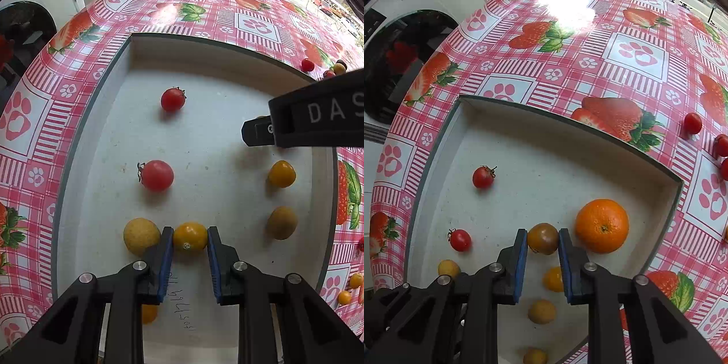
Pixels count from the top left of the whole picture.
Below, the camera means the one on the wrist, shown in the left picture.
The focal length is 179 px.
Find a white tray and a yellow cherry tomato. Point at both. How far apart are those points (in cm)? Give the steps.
White tray: pixel (94, 151), depth ~ 13.3 cm
Yellow cherry tomato: pixel (190, 236), depth ~ 10.6 cm
Offset in the image plane ~ 10.1 cm
Depth offset = 13.3 - 10.6 = 2.7 cm
Distance = sqrt(offset in the image plane**2 + depth offset**2) = sqrt(10.1**2 + 2.7**2) = 10.5 cm
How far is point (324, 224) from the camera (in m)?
0.119
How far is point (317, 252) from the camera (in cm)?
11.9
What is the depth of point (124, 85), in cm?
14.6
